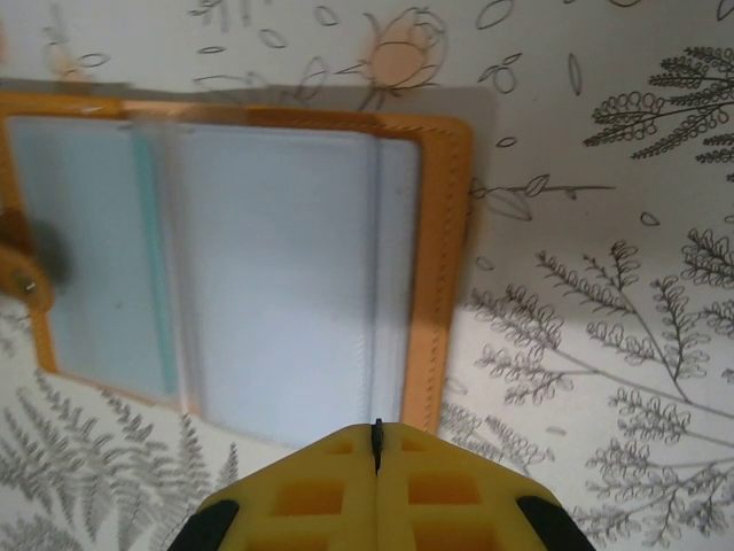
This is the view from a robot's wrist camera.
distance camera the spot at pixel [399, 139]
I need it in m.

0.104 m

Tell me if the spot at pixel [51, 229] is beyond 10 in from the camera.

no

